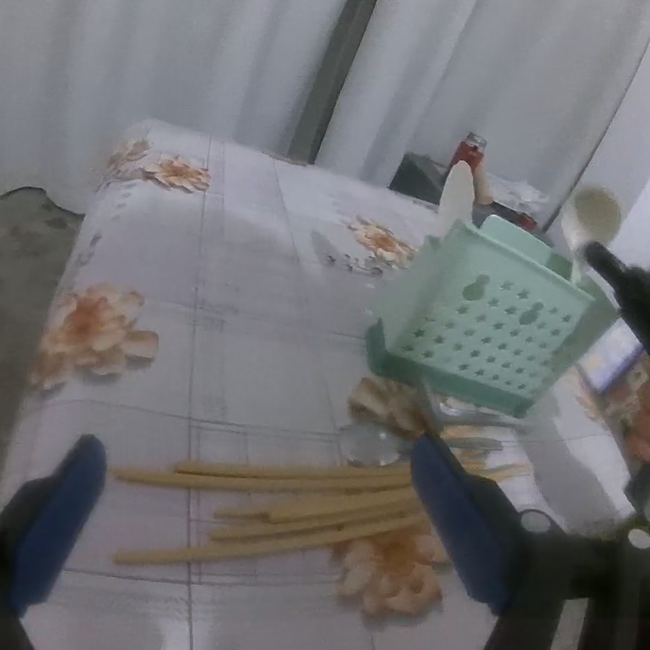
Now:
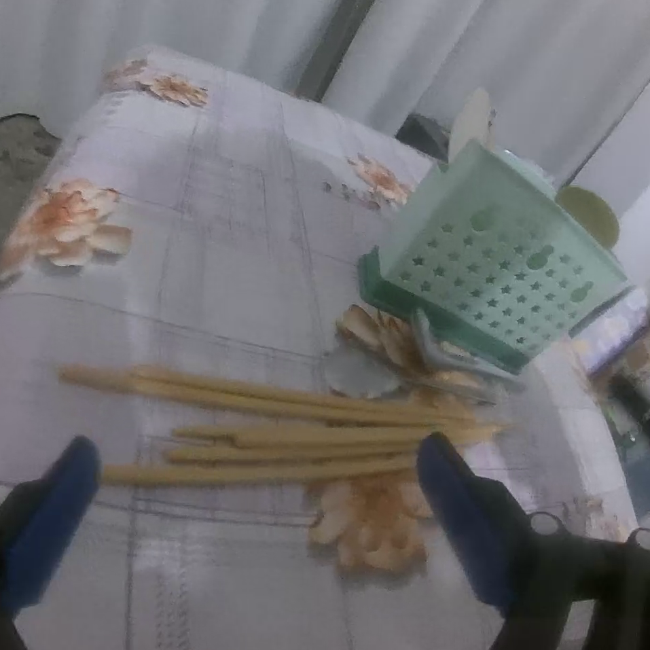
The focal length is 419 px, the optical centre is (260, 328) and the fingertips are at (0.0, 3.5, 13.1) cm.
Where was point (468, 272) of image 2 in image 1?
[465, 336]
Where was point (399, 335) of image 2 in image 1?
[407, 400]
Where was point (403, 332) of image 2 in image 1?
[410, 397]
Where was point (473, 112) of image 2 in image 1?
[456, 190]
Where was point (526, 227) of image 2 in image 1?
[514, 290]
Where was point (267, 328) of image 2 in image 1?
[286, 411]
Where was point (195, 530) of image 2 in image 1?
[239, 594]
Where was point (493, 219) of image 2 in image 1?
[483, 288]
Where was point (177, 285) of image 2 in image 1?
[202, 381]
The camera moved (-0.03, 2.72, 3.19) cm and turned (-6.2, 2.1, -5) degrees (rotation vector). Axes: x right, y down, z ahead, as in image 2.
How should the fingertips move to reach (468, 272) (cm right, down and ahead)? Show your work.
Same point in image 1: (465, 336)
Lens distortion: too large to triangulate
Estimated depth ≈ 26.7 cm
Right of the camera ≈ 14.7 cm
Down from the camera ≈ -4.0 cm
Offset = (right, down, depth) - fingertips = (14.7, -4.0, 26.7) - (0.0, 3.5, 13.1) = (14.7, -7.5, 13.6) cm
Between the fingers? no
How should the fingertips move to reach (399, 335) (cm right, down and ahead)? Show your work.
Same point in image 1: (407, 400)
Lens distortion: too large to triangulate
Estimated depth ≈ 29.4 cm
Right of the camera ≈ 10.2 cm
Down from the camera ≈ 0.5 cm
Offset = (right, down, depth) - fingertips = (10.2, 0.5, 29.4) - (0.0, 3.5, 13.1) = (10.2, -3.0, 16.3) cm
Between the fingers? no
